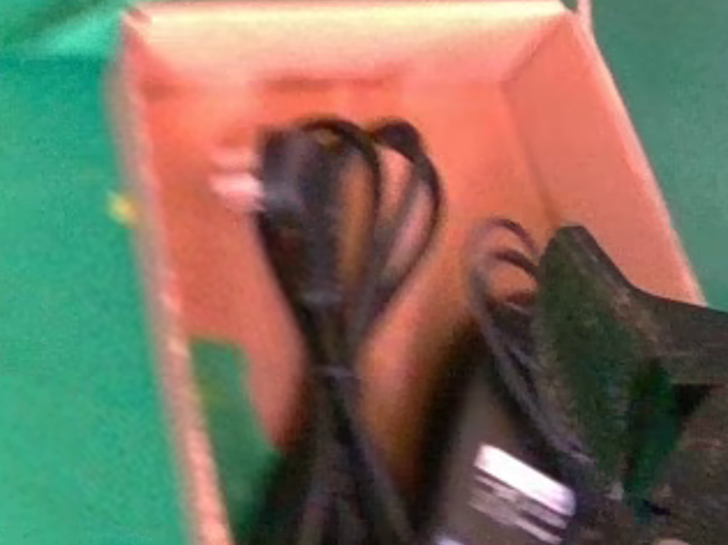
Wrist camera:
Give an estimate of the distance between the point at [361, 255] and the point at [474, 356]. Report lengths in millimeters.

55 mm.

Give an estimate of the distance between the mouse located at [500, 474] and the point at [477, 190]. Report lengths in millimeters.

127 mm.

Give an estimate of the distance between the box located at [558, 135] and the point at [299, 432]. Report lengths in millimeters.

176 mm.

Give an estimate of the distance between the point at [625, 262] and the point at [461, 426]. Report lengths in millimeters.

103 mm.

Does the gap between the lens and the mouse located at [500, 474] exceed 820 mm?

No.

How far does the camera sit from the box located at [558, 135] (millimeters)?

440 mm.

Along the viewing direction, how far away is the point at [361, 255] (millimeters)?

386 mm.

